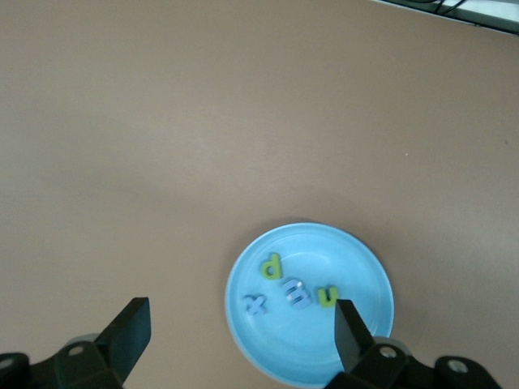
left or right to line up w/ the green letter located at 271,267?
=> right
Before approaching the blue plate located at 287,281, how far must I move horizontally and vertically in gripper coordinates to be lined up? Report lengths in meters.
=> right: 0.042 meters; down: 0.065 meters
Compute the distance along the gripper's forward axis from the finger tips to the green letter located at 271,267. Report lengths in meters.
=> 0.237 meters
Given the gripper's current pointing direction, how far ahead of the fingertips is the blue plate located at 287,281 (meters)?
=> 0.232 meters
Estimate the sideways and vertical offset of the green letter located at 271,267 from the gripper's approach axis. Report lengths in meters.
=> right: 0.022 meters; down: 0.049 meters
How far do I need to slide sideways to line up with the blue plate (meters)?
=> right: 0.042 meters
